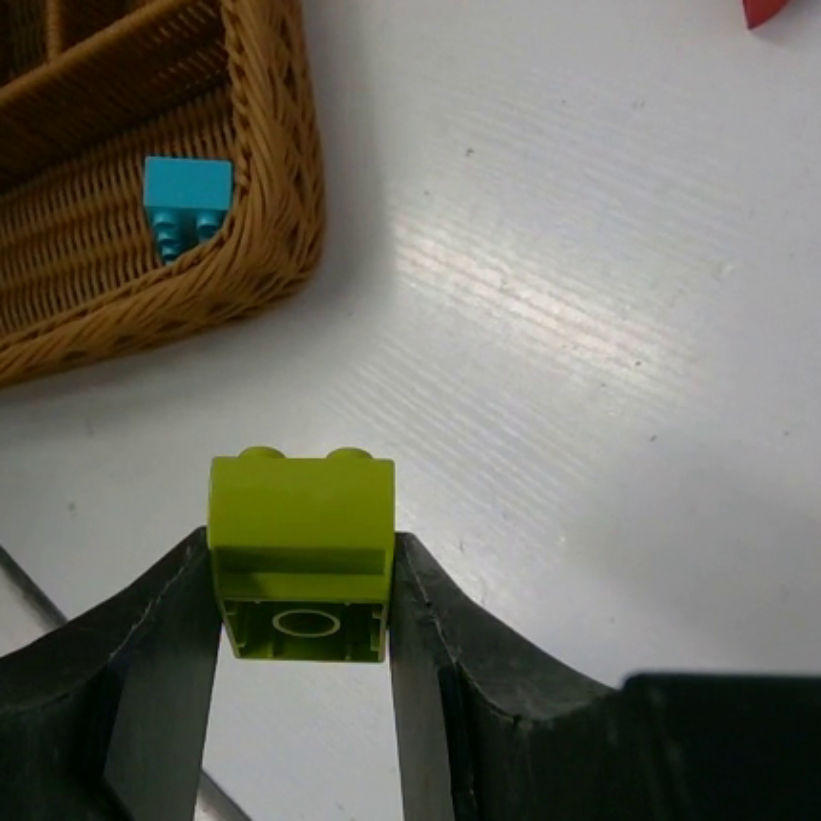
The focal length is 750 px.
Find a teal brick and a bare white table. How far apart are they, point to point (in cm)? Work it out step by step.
Teal brick: pixel (184, 197), depth ≈ 27.1 cm
Bare white table: pixel (623, 382), depth ≈ 26.3 cm
Difference in the image plane ≈ 17.0 cm
Depth difference = 27.1 − 26.3 = 0.8 cm
Total distance = √(difference in the image plane² + depth difference²) = √(17.0² + 0.8²) = 17.0 cm
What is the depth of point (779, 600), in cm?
23.4
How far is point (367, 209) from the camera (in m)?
0.317
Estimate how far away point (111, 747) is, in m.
0.075
